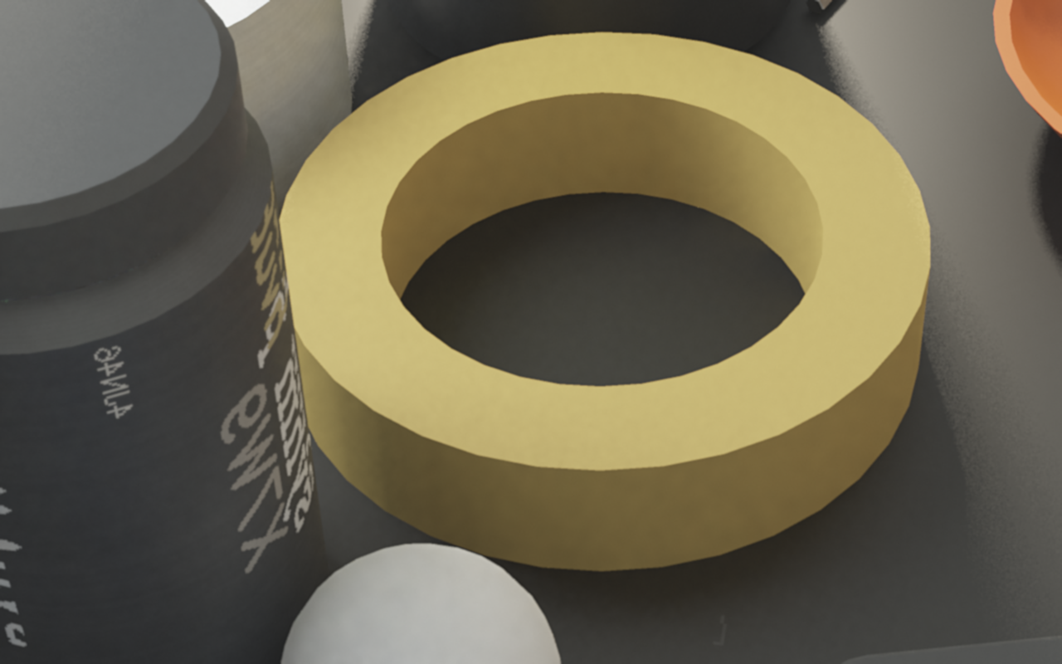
Q1. So which is further, point x=818, y=464 or point x=10, y=287?
A1. point x=818, y=464

Q2. Work out how far point x=305, y=577 is from the camera's viewpoint. In mm, please. Digits only.
A2. 357

Q3. Depth of point x=176, y=317 from the viewer (mm)? Digits only.
A3. 300

Q4. How far back from the lens is point x=343, y=391 (mm)? Digits only.
A4. 381

Q5. Is the separation between point x=284, y=474 and the camera under 200 mm? Return a boolean.
A5. False

Q6. What depth does the camera see point x=680, y=98 at (mm)? Digits only.
A6. 431

